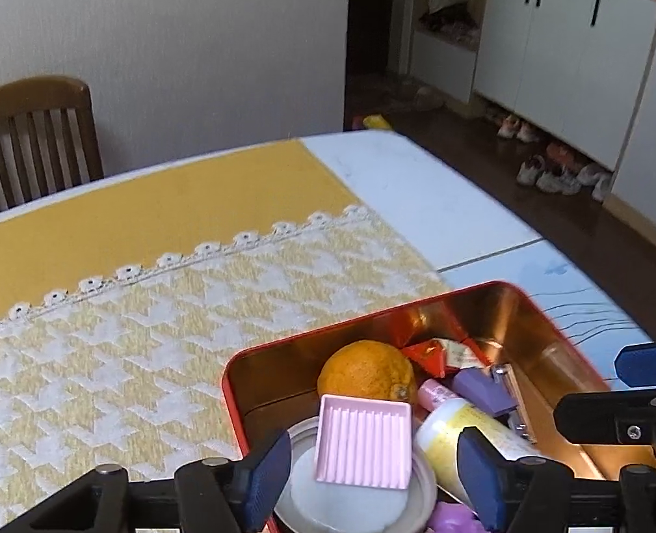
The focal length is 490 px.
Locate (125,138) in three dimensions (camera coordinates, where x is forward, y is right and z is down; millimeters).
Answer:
(1134, -516, -332)

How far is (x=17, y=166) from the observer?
0.974 metres

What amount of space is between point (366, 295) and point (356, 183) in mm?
173

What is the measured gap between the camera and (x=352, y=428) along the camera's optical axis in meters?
0.215

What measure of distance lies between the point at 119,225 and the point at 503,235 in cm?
36.7

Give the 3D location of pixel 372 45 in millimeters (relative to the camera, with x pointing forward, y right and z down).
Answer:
(2930, 260, -1439)

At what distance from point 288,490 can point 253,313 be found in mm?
174

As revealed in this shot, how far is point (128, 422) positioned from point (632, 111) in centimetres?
205.0

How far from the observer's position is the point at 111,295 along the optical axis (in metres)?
0.368

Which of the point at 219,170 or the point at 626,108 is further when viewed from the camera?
the point at 626,108

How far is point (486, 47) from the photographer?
2.299m

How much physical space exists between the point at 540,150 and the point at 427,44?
3.361 feet

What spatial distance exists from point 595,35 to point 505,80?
2.052 ft

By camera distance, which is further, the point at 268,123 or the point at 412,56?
the point at 412,56

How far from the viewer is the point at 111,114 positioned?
42.45 inches

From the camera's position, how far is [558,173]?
1960 millimetres

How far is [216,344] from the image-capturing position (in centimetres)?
33.0

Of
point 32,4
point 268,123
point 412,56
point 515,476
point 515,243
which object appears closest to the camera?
point 515,476

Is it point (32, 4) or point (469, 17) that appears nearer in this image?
point (32, 4)

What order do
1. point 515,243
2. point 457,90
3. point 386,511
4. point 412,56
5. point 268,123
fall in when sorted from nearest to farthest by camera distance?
point 386,511, point 515,243, point 268,123, point 457,90, point 412,56

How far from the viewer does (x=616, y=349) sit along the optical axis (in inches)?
12.80

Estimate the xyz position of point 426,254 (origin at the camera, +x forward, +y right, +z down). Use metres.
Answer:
(0.411, 0.084, -0.011)

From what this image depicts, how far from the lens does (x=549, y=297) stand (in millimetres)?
373
